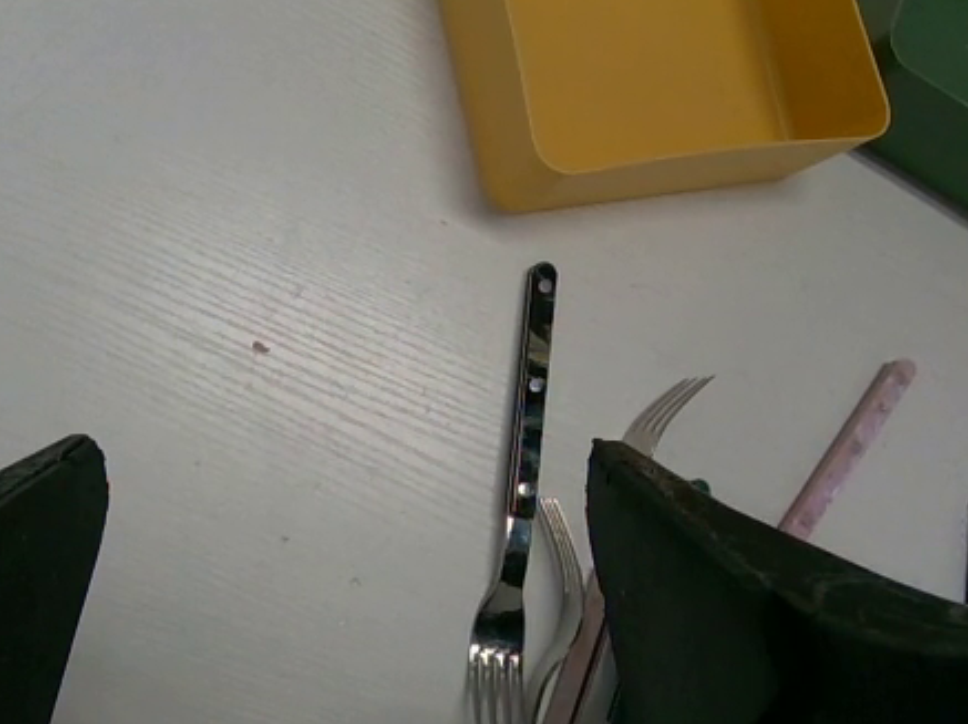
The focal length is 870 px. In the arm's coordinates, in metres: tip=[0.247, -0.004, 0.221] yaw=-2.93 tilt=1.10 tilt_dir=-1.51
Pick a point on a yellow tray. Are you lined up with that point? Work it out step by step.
Yellow tray: pixel (652, 25)
Where the gripper would land if it went straight down: (212, 497)
Offset right in the image ~ 0.208 m
Offset up in the image ~ 0.238 m
Image right, in the arm's axes = (cos(yaw), sin(yaw)) = (cos(-2.93), sin(-2.93)) = (-0.978, -0.210)
Image up, in the arm's axes = (-sin(yaw), cos(yaw)) = (0.210, -0.978)
Move = offset right * image right + offset up * image up = 0.208 * (-0.978, -0.210) + 0.238 * (0.210, -0.978) = (-0.153, -0.276) m
Target = tip + move = (0.247, -0.004) + (-0.153, -0.276) = (0.094, -0.280) m
Length of the move = sqrt((-0.153)**2 + (-0.276)**2) = 0.316 m
Lined up (within 0.02 m)? 0.316 >= 0.02, so no
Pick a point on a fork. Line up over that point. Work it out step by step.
Fork: pixel (495, 638)
Where the gripper would land if it went straight down: (212, 497)
Offset right in the image ~ 0.120 m
Offset up in the image ~ -0.057 m
Image right, in the arm's axes = (cos(yaw), sin(yaw)) = (cos(-2.93), sin(-2.93)) = (-0.978, -0.210)
Image up, in the arm's axes = (-sin(yaw), cos(yaw)) = (0.210, -0.978)
Move = offset right * image right + offset up * image up = 0.120 * (-0.978, -0.210) + (-0.057) * (0.210, -0.978) = (-0.129, 0.031) m
Target = tip + move = (0.247, -0.004) + (-0.129, 0.031) = (0.118, 0.027) m
Length of the move = sqrt((-0.129)**2 + 0.031**2) = 0.133 m
Lined up to begin with (within 0.02 m)? 0.133 >= 0.02, so no
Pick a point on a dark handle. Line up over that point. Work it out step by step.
Dark handle: pixel (539, 297)
Where the gripper would land if it went straight down: (212, 497)
Offset right in the image ~ 0.140 m
Offset up in the image ~ 0.091 m
Image right, in the arm's axes = (cos(yaw), sin(yaw)) = (cos(-2.93), sin(-2.93)) = (-0.978, -0.210)
Image up, in the arm's axes = (-sin(yaw), cos(yaw)) = (0.210, -0.978)
Move = offset right * image right + offset up * image up = 0.140 * (-0.978, -0.210) + 0.091 * (0.210, -0.978) = (-0.118, -0.118) m
Target = tip + move = (0.247, -0.004) + (-0.118, -0.118) = (0.129, -0.122) m
Length of the move = sqrt((-0.118)**2 + (-0.118)**2) = 0.167 m
Lined up to begin with (within 0.02 m)? 0.167 >= 0.02, so no
